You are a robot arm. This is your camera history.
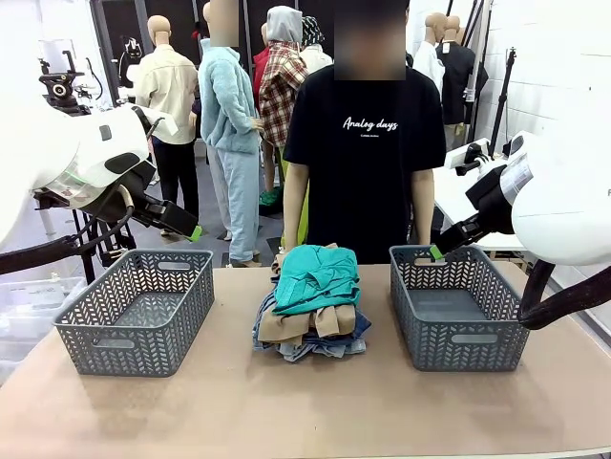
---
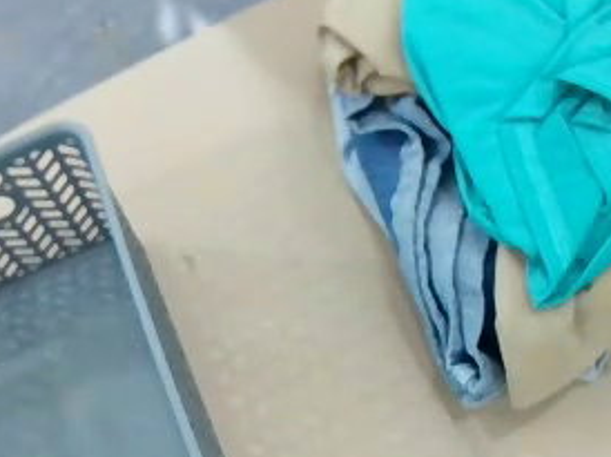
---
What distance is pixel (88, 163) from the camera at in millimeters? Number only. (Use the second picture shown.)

489

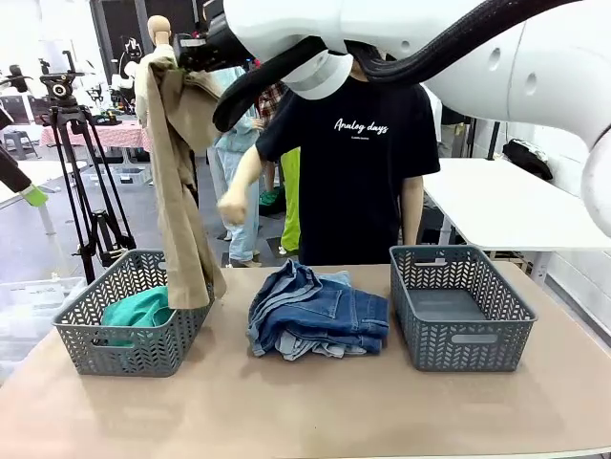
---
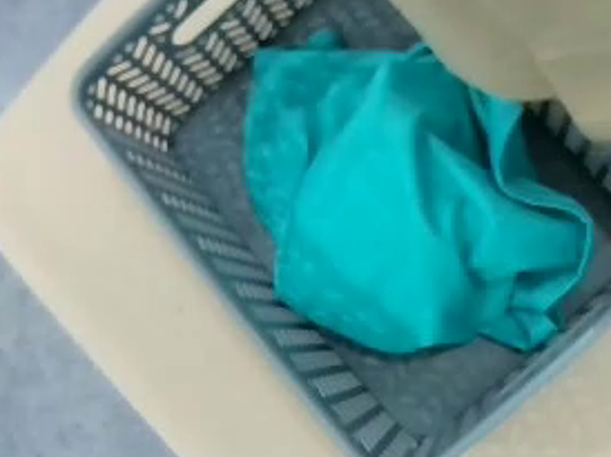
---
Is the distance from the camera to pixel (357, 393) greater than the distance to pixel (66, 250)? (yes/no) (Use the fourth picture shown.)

No

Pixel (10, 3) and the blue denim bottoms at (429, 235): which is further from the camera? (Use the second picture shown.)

pixel (10, 3)

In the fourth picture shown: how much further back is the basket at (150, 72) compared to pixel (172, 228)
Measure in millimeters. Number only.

68

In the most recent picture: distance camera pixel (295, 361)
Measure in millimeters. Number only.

428

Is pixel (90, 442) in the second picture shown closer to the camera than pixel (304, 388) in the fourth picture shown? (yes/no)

No

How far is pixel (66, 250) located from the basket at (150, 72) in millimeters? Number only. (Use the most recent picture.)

165

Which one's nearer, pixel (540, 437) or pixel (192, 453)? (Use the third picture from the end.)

pixel (192, 453)

